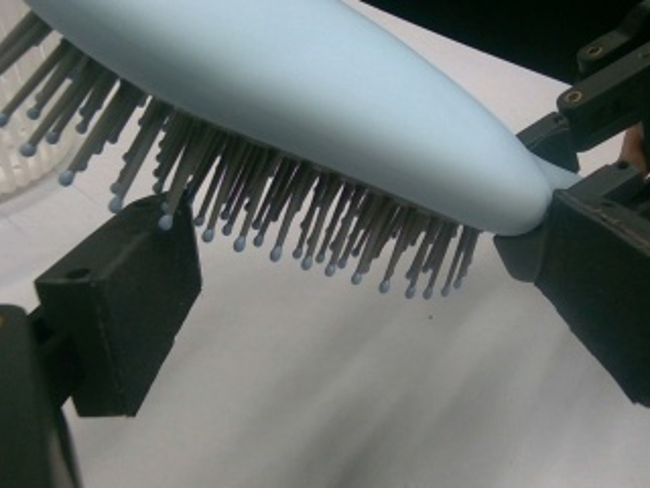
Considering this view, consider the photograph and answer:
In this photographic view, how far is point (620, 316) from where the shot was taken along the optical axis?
77mm

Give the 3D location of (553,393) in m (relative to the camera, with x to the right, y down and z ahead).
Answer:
(0.091, 0.060, 0.170)

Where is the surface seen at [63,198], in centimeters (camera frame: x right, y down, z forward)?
(-11.9, -2.1, 20.7)

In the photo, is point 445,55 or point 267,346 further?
point 445,55

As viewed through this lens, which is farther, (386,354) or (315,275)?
(315,275)

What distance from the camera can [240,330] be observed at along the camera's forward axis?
0.170m

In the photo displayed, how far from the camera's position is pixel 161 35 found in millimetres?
59

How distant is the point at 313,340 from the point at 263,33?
0.126m

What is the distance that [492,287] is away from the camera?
20.9cm

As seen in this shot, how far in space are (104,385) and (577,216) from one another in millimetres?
92

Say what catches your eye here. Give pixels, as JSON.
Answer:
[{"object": "bristles", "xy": [252, 204]}]

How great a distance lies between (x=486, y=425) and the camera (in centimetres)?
15.6

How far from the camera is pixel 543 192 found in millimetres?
95

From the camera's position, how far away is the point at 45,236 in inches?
7.41

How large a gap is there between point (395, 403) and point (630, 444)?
0.092 metres

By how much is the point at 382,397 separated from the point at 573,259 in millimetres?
92

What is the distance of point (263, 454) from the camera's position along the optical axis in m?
0.138
